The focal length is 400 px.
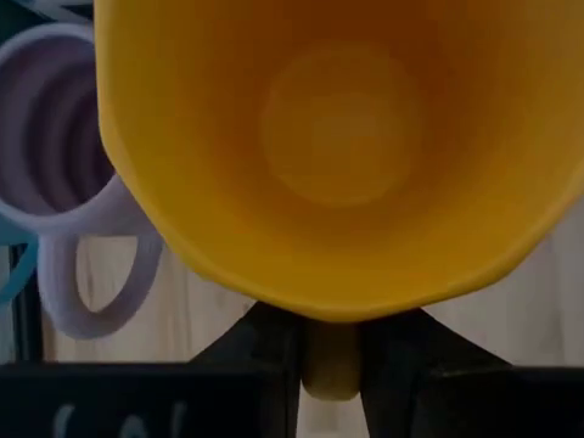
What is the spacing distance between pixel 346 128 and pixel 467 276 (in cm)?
7.8

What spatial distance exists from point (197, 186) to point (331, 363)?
4.9cm

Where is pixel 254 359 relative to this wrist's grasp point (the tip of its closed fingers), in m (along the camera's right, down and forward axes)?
(-0.017, 0.002, -0.049)

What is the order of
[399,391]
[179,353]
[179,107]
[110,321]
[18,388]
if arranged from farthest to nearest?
1. [179,353]
2. [110,321]
3. [179,107]
4. [399,391]
5. [18,388]

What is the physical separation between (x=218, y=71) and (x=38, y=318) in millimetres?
451

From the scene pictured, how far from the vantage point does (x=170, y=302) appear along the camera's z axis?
0.406m

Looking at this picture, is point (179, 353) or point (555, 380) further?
point (179, 353)

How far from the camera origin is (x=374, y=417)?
0.260 feet

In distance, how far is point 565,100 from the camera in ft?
0.217

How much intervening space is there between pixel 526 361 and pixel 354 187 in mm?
303

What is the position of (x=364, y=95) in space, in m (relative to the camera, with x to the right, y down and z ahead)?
(0.023, -0.040, 0.128)

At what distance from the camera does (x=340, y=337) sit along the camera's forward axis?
0.284 feet

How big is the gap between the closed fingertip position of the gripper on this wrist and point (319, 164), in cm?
4.5

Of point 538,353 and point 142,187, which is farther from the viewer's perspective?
point 538,353

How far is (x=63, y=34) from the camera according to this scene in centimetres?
15.8

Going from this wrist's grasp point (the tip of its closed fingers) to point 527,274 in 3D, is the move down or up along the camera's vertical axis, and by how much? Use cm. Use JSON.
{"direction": "down", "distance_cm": 2.8}

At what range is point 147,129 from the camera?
0.077 meters

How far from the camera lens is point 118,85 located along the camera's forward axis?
0.233 ft

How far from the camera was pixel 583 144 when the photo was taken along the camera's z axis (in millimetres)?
61

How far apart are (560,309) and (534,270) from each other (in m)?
0.039

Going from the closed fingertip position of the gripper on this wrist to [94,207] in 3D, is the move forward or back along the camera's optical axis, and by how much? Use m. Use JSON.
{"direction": "forward", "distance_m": 0.044}

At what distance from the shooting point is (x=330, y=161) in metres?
0.133

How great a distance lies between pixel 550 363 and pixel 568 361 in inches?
0.57

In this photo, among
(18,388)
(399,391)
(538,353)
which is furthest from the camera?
(538,353)

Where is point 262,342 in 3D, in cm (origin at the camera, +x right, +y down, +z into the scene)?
(-0.5, 2.1, 6.6)

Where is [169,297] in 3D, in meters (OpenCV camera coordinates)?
(-0.126, 0.081, 0.406)

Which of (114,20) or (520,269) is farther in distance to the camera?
(520,269)
